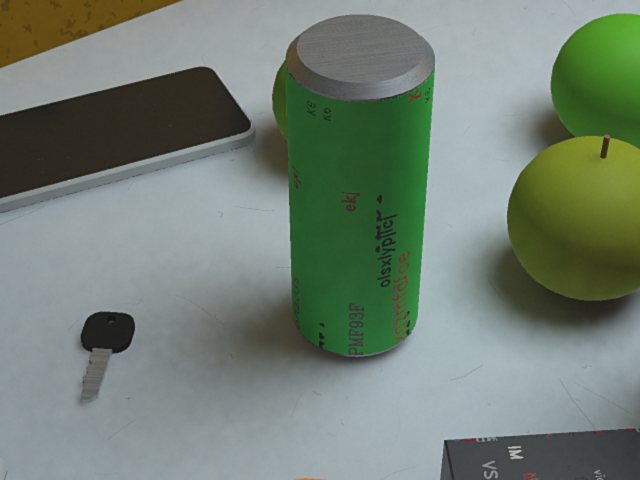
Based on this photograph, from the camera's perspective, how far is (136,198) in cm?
56.8

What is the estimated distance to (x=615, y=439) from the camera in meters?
0.419

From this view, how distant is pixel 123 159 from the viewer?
57.7 cm

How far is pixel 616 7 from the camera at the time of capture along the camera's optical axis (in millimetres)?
700

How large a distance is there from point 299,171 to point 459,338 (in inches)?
4.39

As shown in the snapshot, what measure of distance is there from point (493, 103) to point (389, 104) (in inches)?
9.18

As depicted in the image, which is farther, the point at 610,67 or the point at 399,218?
the point at 610,67

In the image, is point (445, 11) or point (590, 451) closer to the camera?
point (590, 451)

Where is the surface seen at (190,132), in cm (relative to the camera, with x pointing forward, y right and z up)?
(59.4, -6.5, 5.4)

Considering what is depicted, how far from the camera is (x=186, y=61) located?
0.658 meters

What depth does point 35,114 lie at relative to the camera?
0.606 meters

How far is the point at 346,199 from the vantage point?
430 mm

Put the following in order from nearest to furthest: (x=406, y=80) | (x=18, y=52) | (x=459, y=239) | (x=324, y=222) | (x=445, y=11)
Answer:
(x=406, y=80) → (x=324, y=222) → (x=459, y=239) → (x=445, y=11) → (x=18, y=52)

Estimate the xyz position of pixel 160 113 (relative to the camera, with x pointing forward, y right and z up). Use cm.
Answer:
(60.6, -8.1, 6.4)

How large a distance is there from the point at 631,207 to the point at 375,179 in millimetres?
114

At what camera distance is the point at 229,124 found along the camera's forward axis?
599 mm

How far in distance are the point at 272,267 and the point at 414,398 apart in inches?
3.82
